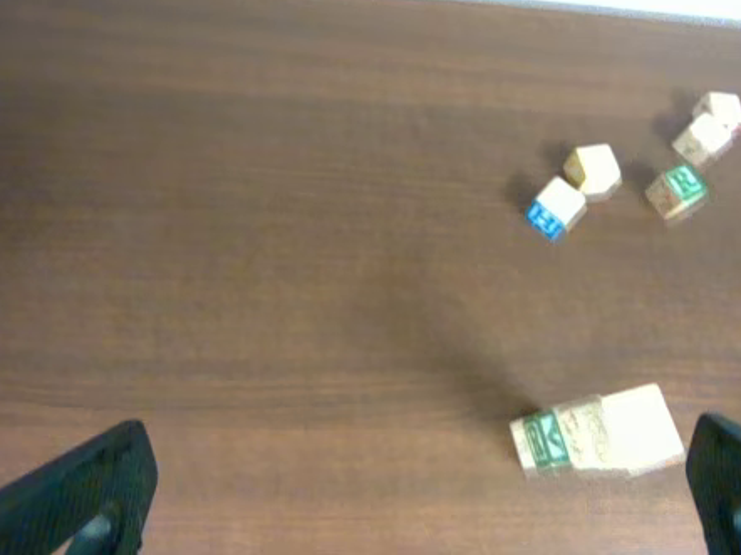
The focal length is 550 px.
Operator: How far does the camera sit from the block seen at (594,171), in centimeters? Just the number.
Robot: 45.0
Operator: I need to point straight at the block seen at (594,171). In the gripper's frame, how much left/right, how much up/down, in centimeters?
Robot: right: 14.0, then down: 6.4
